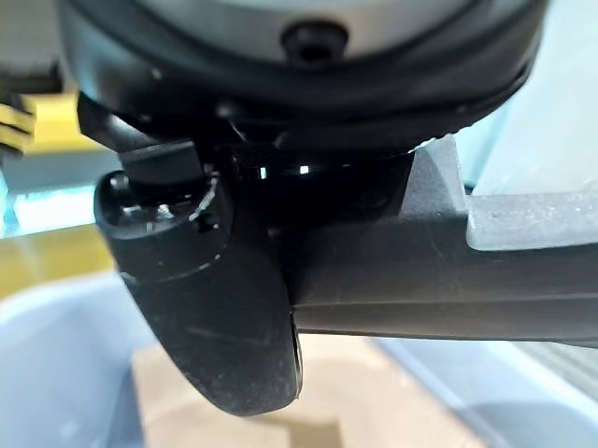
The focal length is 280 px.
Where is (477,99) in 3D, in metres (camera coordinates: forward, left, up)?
(0.060, -0.038, 0.029)

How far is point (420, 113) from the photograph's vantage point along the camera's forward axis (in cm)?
6.2

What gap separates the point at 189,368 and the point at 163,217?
0.172 ft

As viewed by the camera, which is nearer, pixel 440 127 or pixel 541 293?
pixel 440 127

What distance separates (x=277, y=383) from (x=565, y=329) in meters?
0.10

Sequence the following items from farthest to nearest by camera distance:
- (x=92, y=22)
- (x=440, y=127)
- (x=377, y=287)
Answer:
(x=377, y=287), (x=440, y=127), (x=92, y=22)

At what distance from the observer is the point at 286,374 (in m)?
0.10

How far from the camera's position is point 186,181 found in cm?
6.6

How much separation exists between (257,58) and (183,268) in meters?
0.05

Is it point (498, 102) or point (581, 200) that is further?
point (581, 200)

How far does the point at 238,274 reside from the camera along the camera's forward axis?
73 millimetres

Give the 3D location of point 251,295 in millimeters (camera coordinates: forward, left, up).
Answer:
(77, 13, -17)

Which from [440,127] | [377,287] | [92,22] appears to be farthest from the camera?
[377,287]

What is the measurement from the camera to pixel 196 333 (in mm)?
79

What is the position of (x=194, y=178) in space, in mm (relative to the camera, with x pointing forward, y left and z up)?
(65, 24, 13)

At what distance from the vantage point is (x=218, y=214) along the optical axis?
6.4 centimetres

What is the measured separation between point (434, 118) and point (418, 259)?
3.9cm

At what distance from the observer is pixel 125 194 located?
69 millimetres

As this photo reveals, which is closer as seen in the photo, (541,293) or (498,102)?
(498,102)

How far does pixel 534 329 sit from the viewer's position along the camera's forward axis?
0.330ft

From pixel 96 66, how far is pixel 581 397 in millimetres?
372

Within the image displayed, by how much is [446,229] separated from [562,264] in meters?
0.04

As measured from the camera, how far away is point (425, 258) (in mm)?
83
